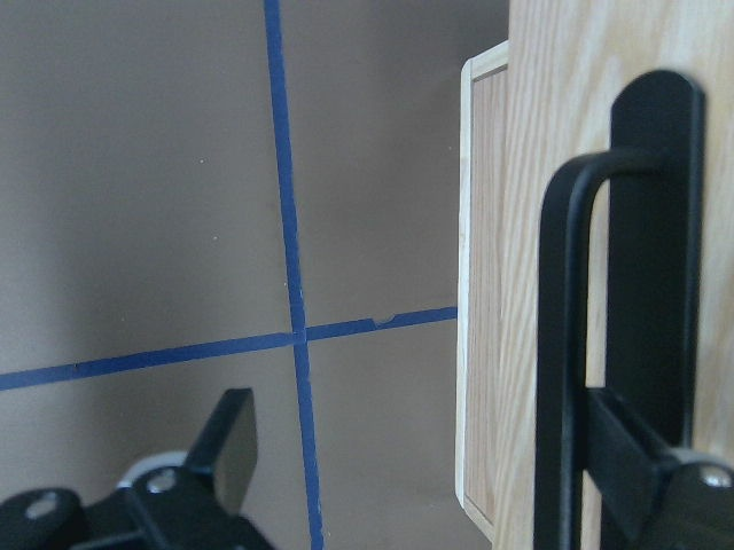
From this vantage point, how far off is the surface at column 619, row 158?
A) 66 millimetres B) 317 millimetres C) 144 millimetres
C
Distance of the surface at column 661, row 518 from the lens?
A) 82 millimetres B) 21 millimetres C) 162 millimetres D) 42 millimetres
A
How far apart, point to point, are the surface at column 440, row 25 and the surface at column 276, row 111?
A) 129 millimetres B) 84 millimetres C) 54 millimetres D) 198 millimetres
A
What distance is the surface at column 354, row 221 from the camera at?
A) 368 millimetres B) 558 millimetres
A
